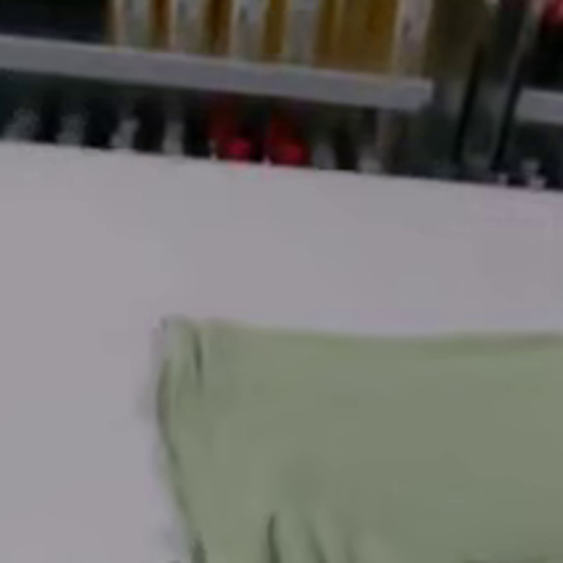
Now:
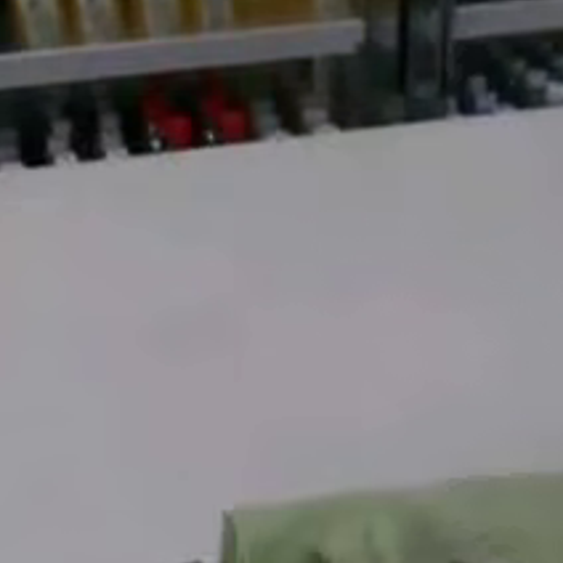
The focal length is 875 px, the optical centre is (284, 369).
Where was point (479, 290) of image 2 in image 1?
[486, 344]
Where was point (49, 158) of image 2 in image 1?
[112, 147]
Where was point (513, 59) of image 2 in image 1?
out of view
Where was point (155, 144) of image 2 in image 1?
[213, 156]
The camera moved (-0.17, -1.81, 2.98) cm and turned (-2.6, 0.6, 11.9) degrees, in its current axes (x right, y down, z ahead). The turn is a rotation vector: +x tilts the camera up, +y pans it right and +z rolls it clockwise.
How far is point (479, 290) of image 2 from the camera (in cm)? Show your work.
In image 1: (486, 344)
Lens distortion: small
With the camera's turn undone = (486, 344) rotated by (2.6, -0.6, -11.9) degrees = (463, 264)
Shift in y = 264 - 290 = -26 px
Pixels from centre = 264 - 369 = -105 px
Depth = (focal length * move down - pixels from centre * move ahead) / shift = (875 * (-1.81) - (-105) * 2.98) / (-26) = (-1583.75 - (-312.9)) / (-26) = -1270.85 / (-26) = 48.9 cm
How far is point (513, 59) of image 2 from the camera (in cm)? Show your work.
In image 1: out of view, so can't triangulate
Estimated depth ≈ 136.4 cm
